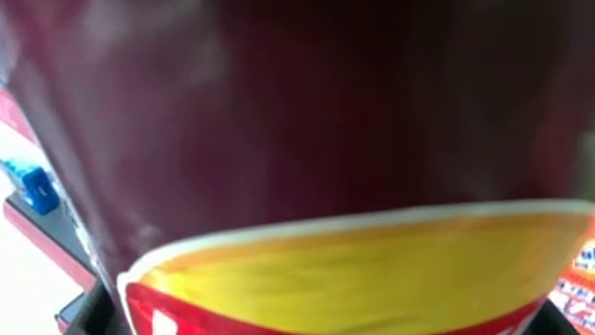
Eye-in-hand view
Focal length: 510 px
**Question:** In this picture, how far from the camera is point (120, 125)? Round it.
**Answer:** 2 inches

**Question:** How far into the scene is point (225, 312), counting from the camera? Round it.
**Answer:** 2 inches

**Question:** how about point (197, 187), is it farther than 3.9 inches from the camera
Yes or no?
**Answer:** no

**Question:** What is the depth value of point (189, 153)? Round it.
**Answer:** 2 inches

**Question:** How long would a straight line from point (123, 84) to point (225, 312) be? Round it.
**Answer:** 1 inch

